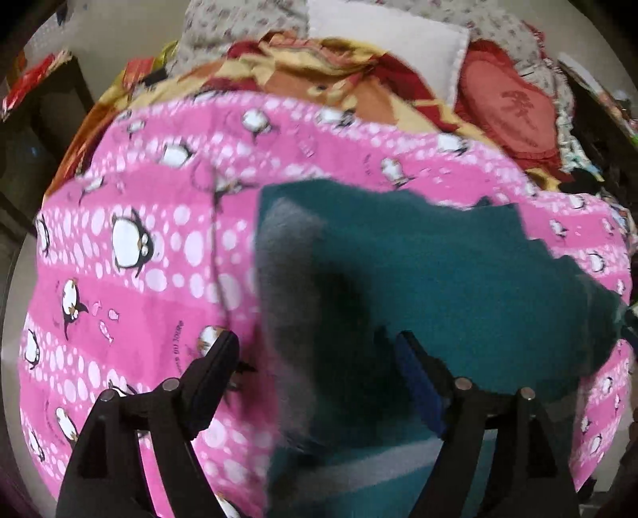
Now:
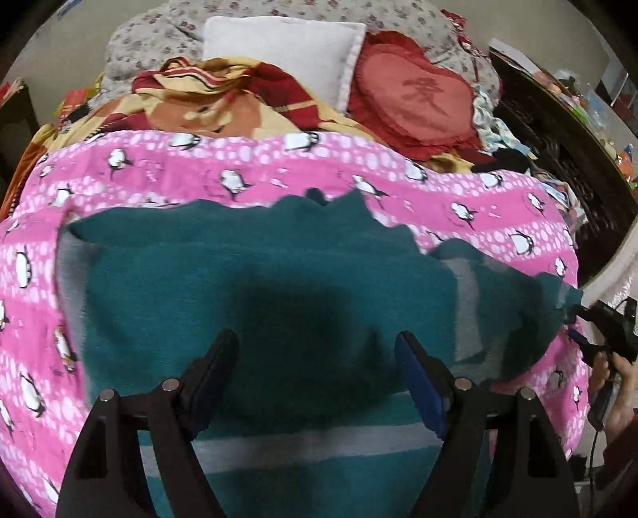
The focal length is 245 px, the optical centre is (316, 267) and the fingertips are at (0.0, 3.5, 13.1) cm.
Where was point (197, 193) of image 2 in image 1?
[362, 177]
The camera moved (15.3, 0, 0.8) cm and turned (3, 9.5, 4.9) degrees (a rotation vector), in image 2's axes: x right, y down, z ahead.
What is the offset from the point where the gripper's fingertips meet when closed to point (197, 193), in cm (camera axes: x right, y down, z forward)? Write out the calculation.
Same point in image 1: (362, 177)
Lens distortion: too large to triangulate
Depth ≈ 27.9 cm
Right of the camera ≈ -15.4 cm
Down from the camera ≈ -9.6 cm
Offset = (right, down, depth) - fingertips = (-15.4, -9.6, 27.9) - (0.0, 3.5, 13.1) = (-15.4, -13.1, 14.8) cm
Is that point where the fingertips would close? no
